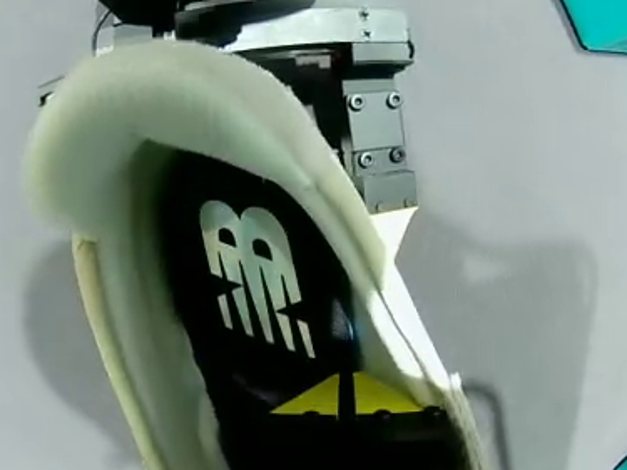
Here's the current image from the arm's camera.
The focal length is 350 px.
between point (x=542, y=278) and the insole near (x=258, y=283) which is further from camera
Point (x=542, y=278)

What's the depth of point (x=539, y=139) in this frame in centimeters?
17.4 centimeters

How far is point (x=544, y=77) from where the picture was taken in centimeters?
17.4 centimeters

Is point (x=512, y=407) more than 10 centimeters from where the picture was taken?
Yes

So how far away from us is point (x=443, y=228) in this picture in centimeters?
16.9 centimeters

